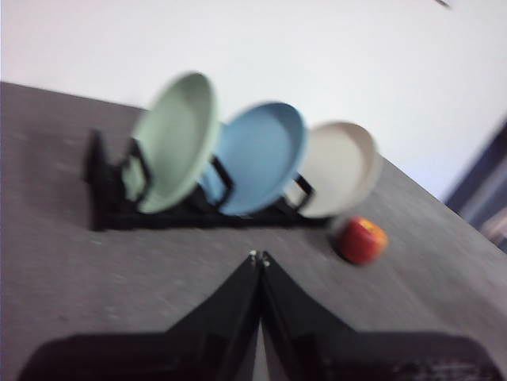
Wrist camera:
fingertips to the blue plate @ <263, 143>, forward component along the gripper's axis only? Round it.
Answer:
around 17 inches
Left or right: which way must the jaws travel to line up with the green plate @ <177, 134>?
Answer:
left
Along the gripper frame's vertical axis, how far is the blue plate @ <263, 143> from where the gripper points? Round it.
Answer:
2 inches down
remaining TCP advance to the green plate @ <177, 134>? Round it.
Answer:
around 15 inches
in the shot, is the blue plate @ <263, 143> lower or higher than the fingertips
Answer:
higher
